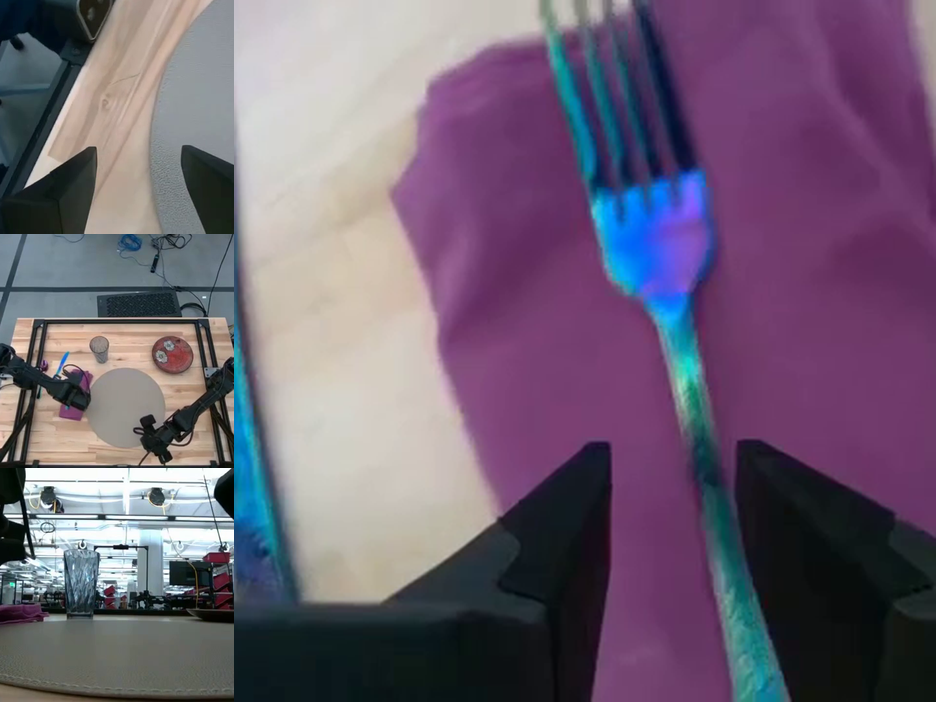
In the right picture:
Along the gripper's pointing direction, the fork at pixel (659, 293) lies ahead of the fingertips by 3.8 cm.
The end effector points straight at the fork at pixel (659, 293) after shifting 0.1 cm to the left and 2.1 cm up.
